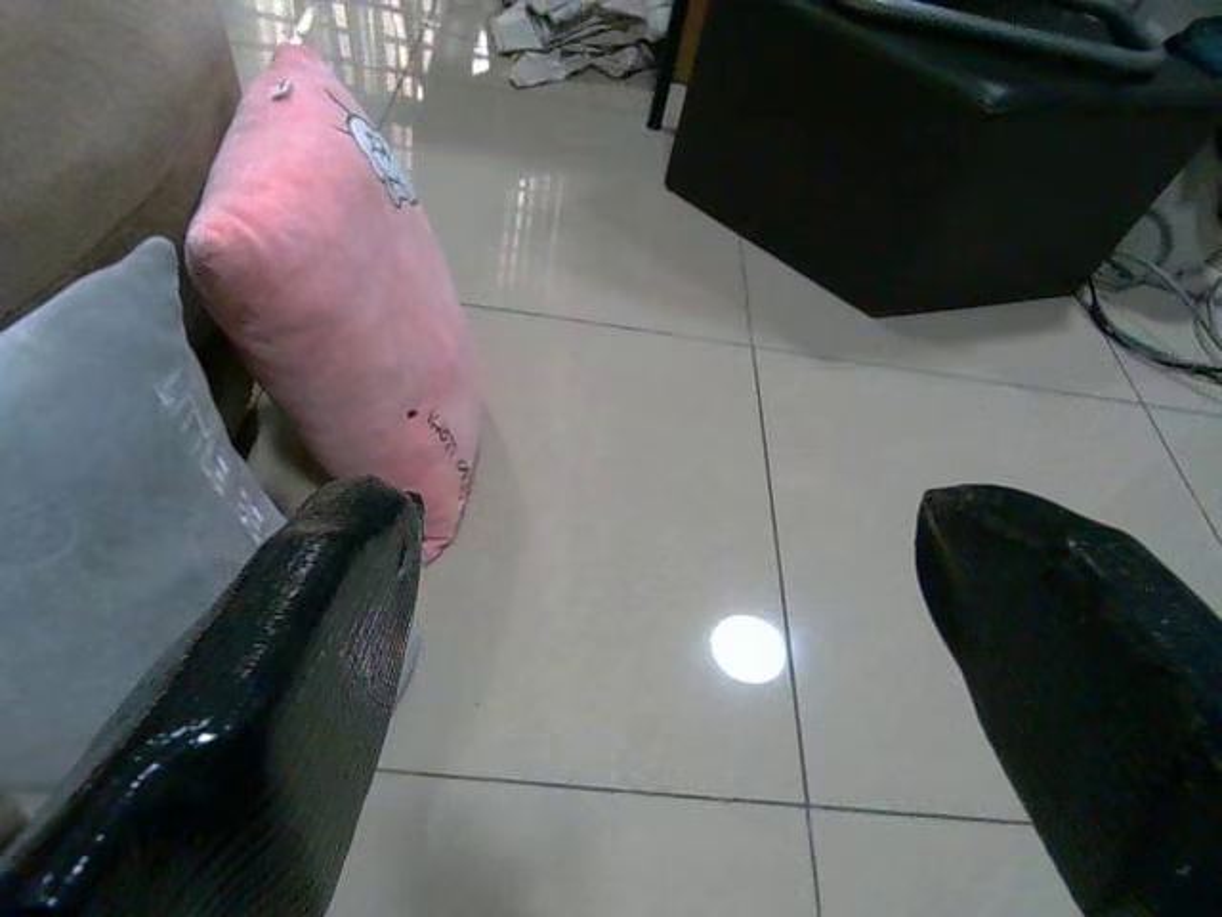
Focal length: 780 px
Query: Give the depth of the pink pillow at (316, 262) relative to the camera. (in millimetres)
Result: It's about 489mm away.
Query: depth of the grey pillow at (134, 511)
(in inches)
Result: Depth: 14.0in.
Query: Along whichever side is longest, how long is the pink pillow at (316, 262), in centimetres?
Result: I'd guess 33.1cm.
